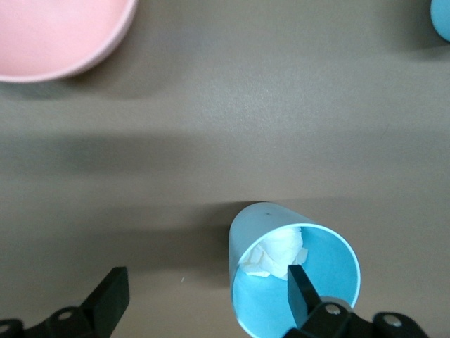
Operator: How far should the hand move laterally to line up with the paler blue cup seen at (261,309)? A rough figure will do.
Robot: 3 centimeters right
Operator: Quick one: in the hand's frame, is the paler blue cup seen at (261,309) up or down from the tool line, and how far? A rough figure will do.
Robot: 4 centimeters down
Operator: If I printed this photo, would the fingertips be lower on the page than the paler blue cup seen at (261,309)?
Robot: no
